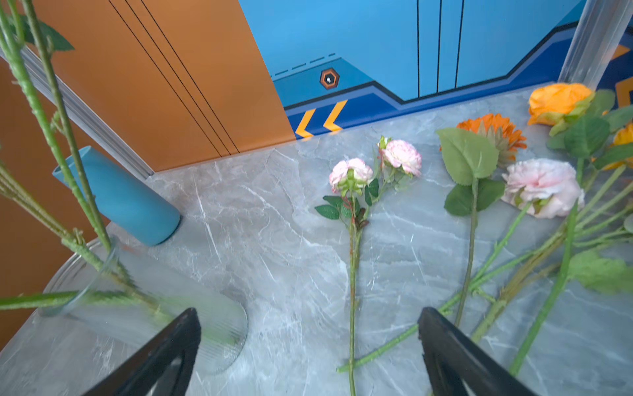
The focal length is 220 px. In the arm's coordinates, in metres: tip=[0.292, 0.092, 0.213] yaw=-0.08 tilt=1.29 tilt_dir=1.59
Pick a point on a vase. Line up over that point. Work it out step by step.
Vase: pixel (137, 318)
Where the gripper would land: (375, 388)
Error right in the image ~ -0.186 m
Error up in the image ~ 0.040 m
Image right, in the arm's axes = (cos(yaw), sin(yaw)) = (cos(-0.08), sin(-0.08)) = (0.997, -0.080)
Image up, in the arm's axes = (-sin(yaw), cos(yaw)) = (0.080, 0.997)
Move = error right * image right + error up * image up = -0.186 * (0.997, -0.080) + 0.040 * (0.080, 0.997) = (-0.182, 0.055) m
New position = tip + move = (0.292, 0.092) + (-0.182, 0.055) = (0.110, 0.147) m
Distance to move = sqrt((-0.182)**2 + 0.055**2) = 0.190 m
Already lined up (within 0.02 m)? 0.190 >= 0.02, so no
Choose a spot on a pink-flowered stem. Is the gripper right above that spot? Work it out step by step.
Pink-flowered stem: pixel (353, 256)
Where the gripper would land: (375, 388)
Error right in the image ~ 0.001 m
Error up in the image ~ 0.134 m
Image right, in the arm's axes = (cos(yaw), sin(yaw)) = (cos(-0.08), sin(-0.08)) = (0.997, -0.080)
Image up, in the arm's axes = (-sin(yaw), cos(yaw)) = (0.080, 0.997)
Move = error right * image right + error up * image up = 0.001 * (0.997, -0.080) + 0.134 * (0.080, 0.997) = (0.012, 0.134) m
New position = tip + move = (0.292, 0.092) + (0.012, 0.134) = (0.304, 0.226) m
Distance to move = sqrt(0.012**2 + 0.134**2) = 0.135 m
Lined up (within 0.02 m)? 0.135 >= 0.02, so no
